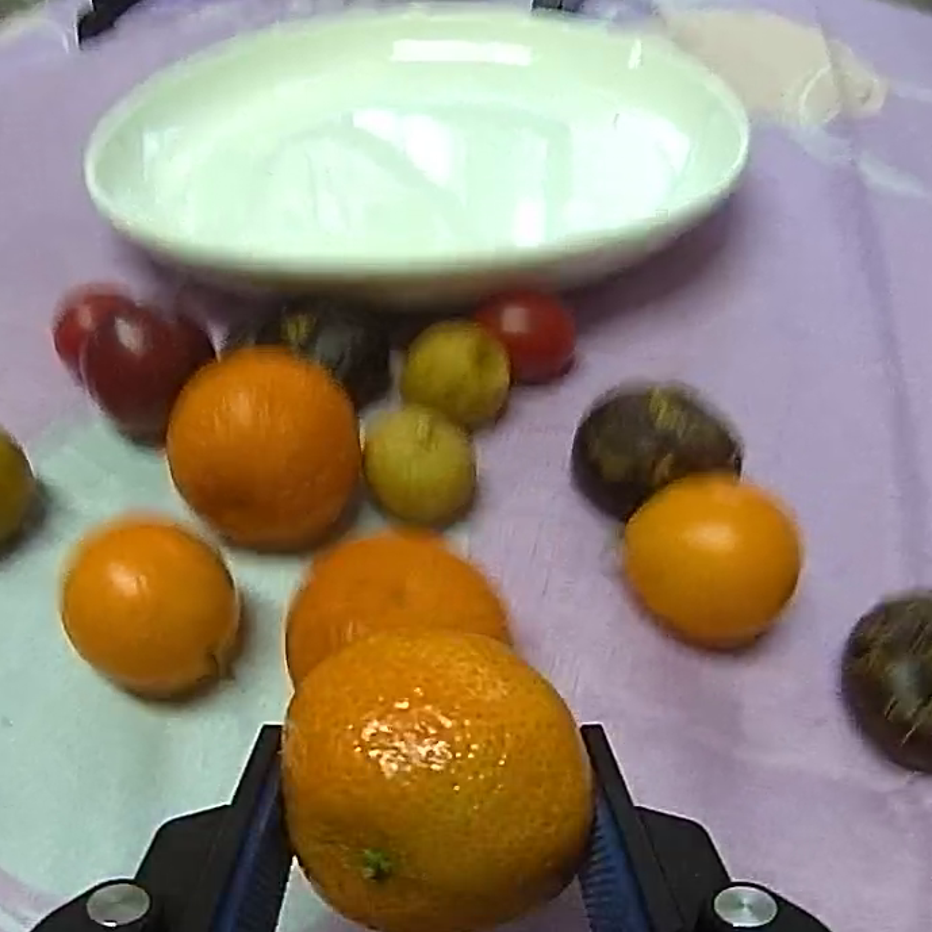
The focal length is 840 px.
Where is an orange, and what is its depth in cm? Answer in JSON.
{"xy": [433, 766], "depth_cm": 9.3}
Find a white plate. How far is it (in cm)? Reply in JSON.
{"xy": [426, 156], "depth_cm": 31.4}
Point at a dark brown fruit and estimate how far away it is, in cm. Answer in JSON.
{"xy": [644, 437], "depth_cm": 19.3}
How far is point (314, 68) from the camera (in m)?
0.362
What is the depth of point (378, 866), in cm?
9.3
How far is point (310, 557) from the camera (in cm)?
20.1
